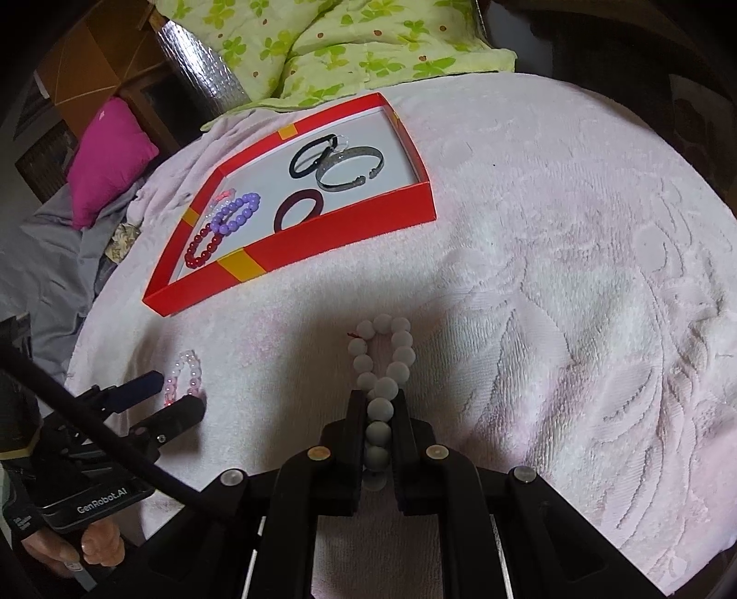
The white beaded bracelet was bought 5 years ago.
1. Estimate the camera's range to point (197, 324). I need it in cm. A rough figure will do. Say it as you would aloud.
twenty centimetres
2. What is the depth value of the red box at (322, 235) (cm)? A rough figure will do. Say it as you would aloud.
seventeen centimetres
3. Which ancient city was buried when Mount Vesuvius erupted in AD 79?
Pompeii was buried by the eruption, along with nearby Herculaneum.
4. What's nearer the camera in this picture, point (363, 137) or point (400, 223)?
point (400, 223)
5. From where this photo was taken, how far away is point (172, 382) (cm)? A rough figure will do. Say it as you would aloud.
eighteen centimetres
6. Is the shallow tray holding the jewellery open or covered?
It is open, with its contents visible from above.
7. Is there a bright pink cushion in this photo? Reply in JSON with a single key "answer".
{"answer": "yes"}
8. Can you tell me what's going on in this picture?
Two black grippers are handling beaded bracelets over a pale, textured blanket, with a red-edged box of more bracelets and bangles nearby.
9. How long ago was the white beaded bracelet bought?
5 years ago
